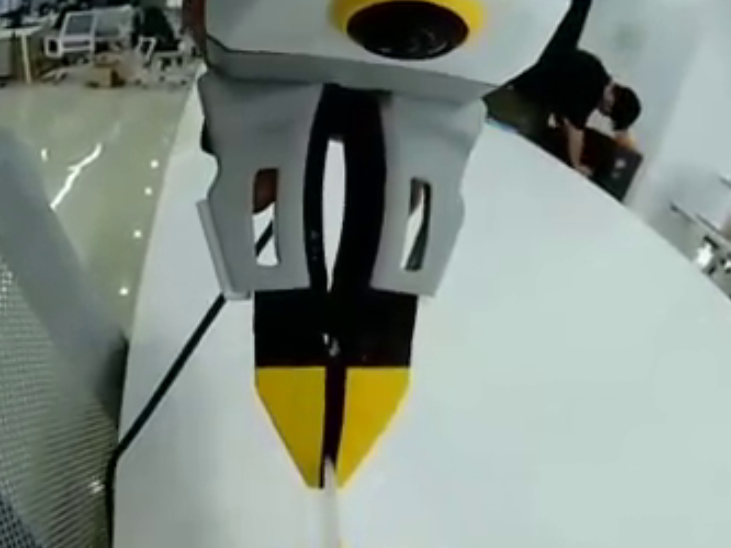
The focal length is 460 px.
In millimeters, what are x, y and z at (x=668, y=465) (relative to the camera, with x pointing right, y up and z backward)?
(274, -156, -322)

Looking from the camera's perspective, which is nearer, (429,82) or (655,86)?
(429,82)

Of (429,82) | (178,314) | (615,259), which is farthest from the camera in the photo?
(615,259)

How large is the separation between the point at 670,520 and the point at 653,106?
2533 millimetres

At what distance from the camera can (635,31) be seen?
2.088m

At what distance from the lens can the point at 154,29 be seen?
404.1 centimetres

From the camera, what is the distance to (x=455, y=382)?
0.338 meters

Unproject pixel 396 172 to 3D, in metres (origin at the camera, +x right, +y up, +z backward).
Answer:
(0.009, 0.030, -0.133)

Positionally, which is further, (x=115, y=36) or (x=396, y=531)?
(x=115, y=36)

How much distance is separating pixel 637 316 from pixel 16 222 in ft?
2.237

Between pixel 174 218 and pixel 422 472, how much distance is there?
13.13 inches

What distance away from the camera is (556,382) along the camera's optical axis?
375mm

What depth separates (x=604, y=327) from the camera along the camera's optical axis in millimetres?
500

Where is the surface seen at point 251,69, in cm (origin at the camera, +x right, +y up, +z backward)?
(-2.7, 5.1, -10.4)

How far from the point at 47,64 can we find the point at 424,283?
5410 mm

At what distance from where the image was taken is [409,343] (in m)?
0.143

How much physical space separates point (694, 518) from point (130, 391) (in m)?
0.440

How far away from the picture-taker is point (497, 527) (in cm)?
23.5

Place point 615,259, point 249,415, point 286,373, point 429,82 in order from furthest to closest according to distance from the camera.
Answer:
point 615,259
point 249,415
point 286,373
point 429,82

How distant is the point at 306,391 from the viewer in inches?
5.35

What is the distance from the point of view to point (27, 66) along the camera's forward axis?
141.06 inches

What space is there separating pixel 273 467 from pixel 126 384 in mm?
104

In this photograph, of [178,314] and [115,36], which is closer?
[178,314]
